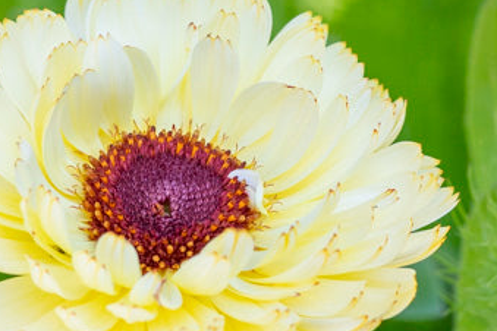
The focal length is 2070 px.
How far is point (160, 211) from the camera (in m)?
0.239
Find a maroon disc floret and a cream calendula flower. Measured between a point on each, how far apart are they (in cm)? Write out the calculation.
Maroon disc floret: pixel (164, 195), depth ≈ 24.1 cm
Cream calendula flower: pixel (175, 191), depth ≈ 24.3 cm
Difference in the image plane ≈ 0.1 cm
Depth difference = 24.3 - 24.1 = 0.2 cm
Straight-line distance = √(difference in the image plane² + depth difference²) = √(0.1² + 0.2²) = 0.2 cm
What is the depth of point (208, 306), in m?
0.226
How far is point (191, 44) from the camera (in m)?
0.246
